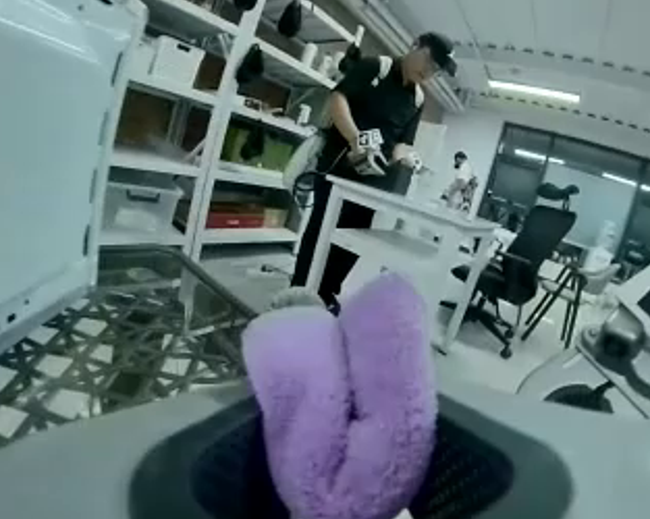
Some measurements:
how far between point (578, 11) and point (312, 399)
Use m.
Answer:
3.71 metres
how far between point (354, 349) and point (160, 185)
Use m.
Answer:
1.82 metres
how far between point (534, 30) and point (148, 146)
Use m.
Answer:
3.90 metres
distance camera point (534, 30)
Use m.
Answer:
2.43 metres
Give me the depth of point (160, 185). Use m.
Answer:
1.60 metres
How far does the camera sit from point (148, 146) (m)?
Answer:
1.88 metres
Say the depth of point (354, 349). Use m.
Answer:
0.09 metres
